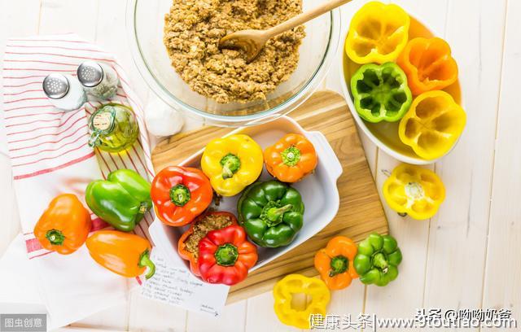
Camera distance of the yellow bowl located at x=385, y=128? 41.8 inches.
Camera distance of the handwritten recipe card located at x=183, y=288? 42.9 inches.
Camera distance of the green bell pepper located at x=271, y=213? 39.0 inches.
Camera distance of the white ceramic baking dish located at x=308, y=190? 41.5 inches.
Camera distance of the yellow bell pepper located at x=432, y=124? 41.1 inches.
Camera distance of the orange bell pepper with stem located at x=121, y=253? 40.8 inches.
